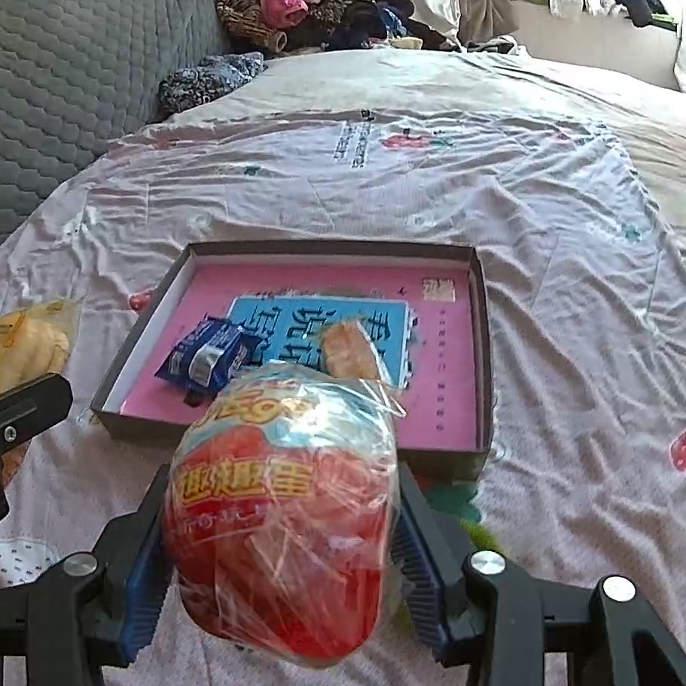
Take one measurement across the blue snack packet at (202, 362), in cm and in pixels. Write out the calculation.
True size: about 7.2 cm
Opposite edges: (179, 386), (238, 325)
Size in the image = sqrt((238 - 179)^2 + (386 - 325)^2) = 85 px
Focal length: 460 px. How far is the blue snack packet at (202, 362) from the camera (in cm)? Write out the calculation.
Depth = focal length * true size / size in the image = 460 * 7.2 / 85 = 39.0 cm
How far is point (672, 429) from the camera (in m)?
0.27
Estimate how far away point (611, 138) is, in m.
0.62
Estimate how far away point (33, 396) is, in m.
0.15
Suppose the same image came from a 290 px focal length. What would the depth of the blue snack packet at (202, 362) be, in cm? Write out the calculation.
Depth = focal length * true size / size in the image = 290 * 7.2 / 85 = 24.6 cm
